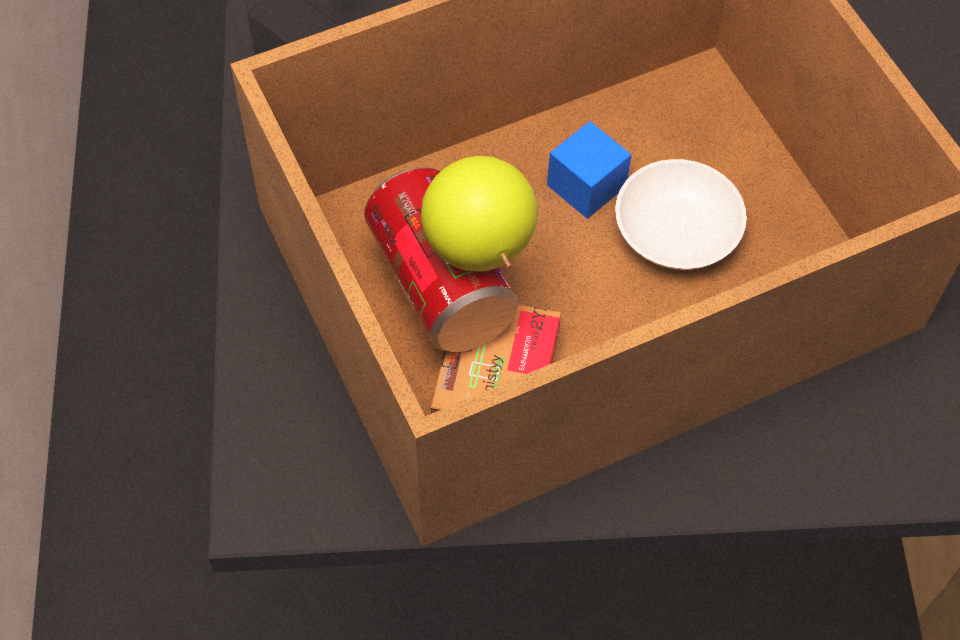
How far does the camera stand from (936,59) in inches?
48.38

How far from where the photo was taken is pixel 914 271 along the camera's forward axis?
100.4 cm

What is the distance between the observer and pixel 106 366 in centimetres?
199.0

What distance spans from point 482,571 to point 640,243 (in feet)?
2.705

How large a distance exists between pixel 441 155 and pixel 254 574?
843 millimetres

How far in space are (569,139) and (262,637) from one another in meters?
0.914

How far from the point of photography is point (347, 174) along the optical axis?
45.14 inches

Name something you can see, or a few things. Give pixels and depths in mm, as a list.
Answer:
- bowl (680, 214): 1143 mm
- can (430, 280): 1017 mm

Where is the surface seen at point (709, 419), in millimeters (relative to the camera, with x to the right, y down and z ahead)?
(161, 70, 1063)

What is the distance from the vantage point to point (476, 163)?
97.2 cm

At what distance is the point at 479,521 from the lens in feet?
3.369

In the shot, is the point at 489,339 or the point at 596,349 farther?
the point at 489,339

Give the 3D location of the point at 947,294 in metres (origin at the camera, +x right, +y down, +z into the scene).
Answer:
(0.344, -0.019, 1.120)

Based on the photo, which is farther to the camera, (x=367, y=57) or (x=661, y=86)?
(x=661, y=86)

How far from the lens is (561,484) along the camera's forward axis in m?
1.039

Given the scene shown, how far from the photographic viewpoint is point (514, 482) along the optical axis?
996 mm

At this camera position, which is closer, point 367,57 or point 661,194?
point 367,57

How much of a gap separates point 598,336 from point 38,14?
117.7cm
